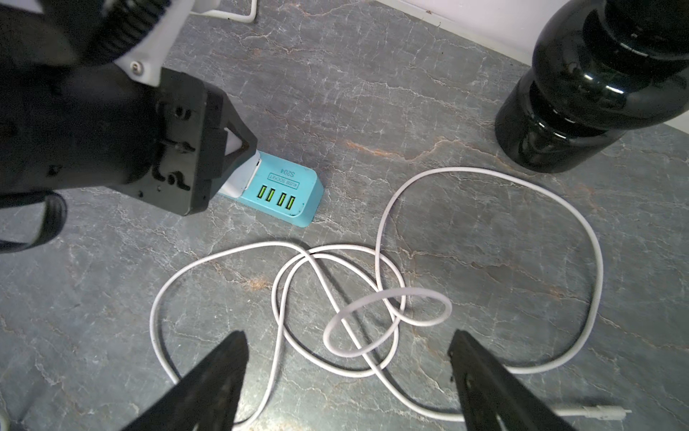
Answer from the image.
### Any idea how far the surface at column 419, row 147 is from the surface at column 472, row 195 in millimeters?
Approximately 68 millimetres.

### Which object has the greater depth, the surface at column 226, row 73 or the surface at column 122, row 218?
The surface at column 226, row 73.

### Not the pixel distance, the real one: how far is the surface at column 423, row 255 from the surface at column 226, row 73 in millimeters?
Approximately 319 millimetres.

### What's the camera's distance to the surface at column 423, row 255 in millimeters?
Approximately 222 millimetres.

### Quick check: how far is the surface at column 411, row 115 from the surface at column 115, row 291 in millimeters?
Approximately 354 millimetres.

### How far does the surface at column 472, row 195 lie from the point of view of this shot in millimeters?
Approximately 233 millimetres.

